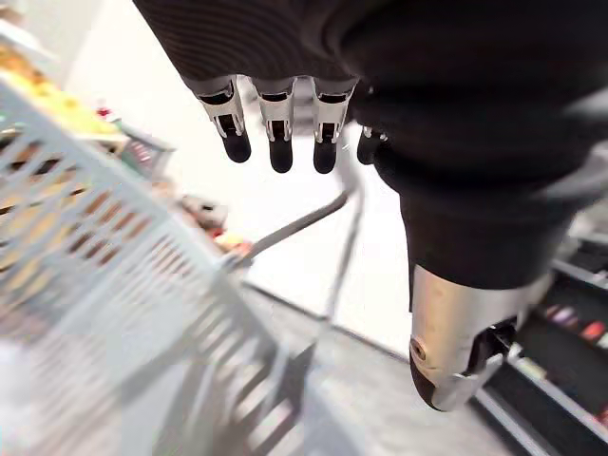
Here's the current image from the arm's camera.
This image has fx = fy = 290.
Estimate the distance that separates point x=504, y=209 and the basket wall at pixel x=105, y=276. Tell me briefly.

Taking depth into account, point x=504, y=209 and the basket wall at pixel x=105, y=276 are 329 mm apart.

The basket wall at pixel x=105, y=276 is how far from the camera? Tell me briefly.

The distance between the lens and the basket wall at pixel x=105, y=276 is 281 mm.

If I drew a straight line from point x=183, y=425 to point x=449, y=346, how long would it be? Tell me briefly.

The direct distance between point x=183, y=425 and point x=449, y=346 works out to 181 mm.

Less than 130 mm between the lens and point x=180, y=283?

No

